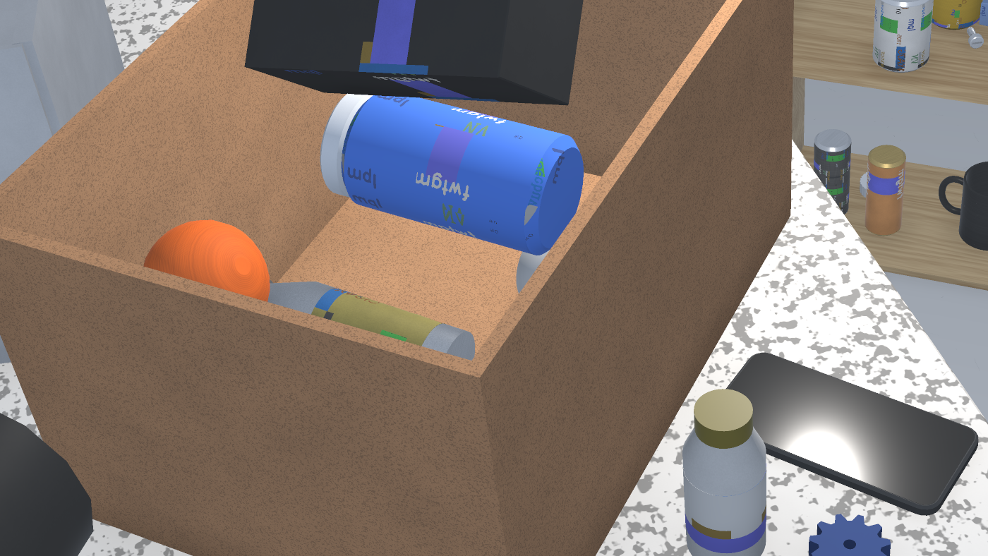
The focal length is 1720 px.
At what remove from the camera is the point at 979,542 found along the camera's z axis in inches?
36.47

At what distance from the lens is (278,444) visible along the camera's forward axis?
0.857 m

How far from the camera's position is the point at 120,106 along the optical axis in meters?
0.950

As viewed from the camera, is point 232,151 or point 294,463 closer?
point 294,463

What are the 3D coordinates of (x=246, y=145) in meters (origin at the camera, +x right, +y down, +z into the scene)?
(-0.154, -0.083, 1.072)

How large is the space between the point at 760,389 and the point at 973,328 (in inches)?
57.26

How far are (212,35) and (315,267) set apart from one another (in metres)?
0.200

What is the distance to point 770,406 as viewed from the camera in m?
1.006

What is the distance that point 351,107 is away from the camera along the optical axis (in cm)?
103.5

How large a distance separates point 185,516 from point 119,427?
0.220ft

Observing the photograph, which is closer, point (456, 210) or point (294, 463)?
point (294, 463)

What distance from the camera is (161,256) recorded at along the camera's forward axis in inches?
36.50

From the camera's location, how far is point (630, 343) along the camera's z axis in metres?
0.915

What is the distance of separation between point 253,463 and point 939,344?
165.6cm

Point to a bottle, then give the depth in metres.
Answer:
(725, 478), 0.882 metres

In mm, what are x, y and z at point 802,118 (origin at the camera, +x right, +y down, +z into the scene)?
(479, -248, 2664)

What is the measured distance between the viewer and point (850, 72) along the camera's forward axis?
2.301 m

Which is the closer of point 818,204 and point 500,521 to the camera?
point 500,521
